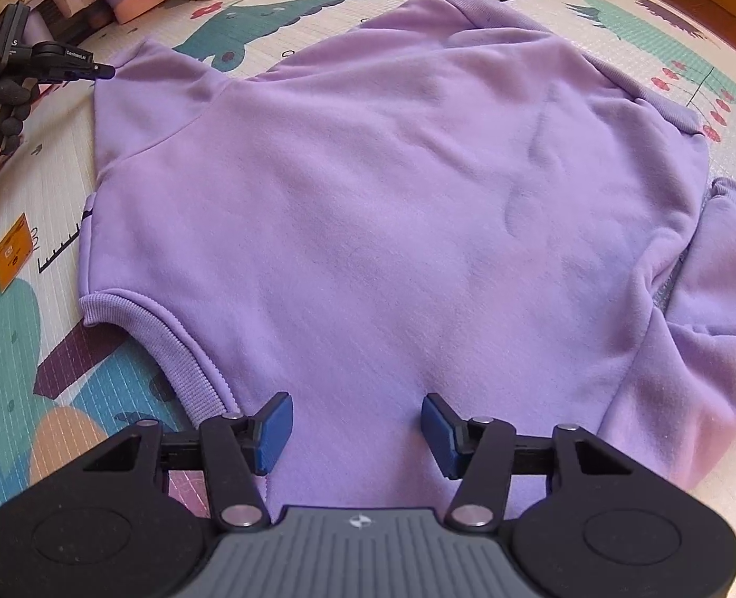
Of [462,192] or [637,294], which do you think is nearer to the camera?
[637,294]

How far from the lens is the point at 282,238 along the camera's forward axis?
0.206m

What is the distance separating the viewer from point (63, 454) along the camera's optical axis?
6.80 inches

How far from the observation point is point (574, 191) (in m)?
0.208

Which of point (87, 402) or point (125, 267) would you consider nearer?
point (87, 402)

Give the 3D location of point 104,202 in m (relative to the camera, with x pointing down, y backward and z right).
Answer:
(-0.074, -0.240, -0.197)

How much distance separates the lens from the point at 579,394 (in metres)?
0.145

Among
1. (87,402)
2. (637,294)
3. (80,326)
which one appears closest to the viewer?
(637,294)

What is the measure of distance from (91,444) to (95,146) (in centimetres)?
28.9

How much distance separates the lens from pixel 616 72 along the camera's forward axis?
242 mm

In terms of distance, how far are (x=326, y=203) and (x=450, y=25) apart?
24.0 centimetres

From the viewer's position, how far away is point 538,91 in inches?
9.67

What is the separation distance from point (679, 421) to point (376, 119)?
0.793ft

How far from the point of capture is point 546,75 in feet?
0.825

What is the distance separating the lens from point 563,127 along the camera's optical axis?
0.757 ft

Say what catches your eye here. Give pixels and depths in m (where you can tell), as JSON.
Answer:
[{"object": "orange tag", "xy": [13, 259]}, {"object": "purple sweatshirt", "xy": [388, 190], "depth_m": 0.214}]

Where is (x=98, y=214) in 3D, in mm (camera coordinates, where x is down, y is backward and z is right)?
(-64, -236, -199)

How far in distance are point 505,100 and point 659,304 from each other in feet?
0.566
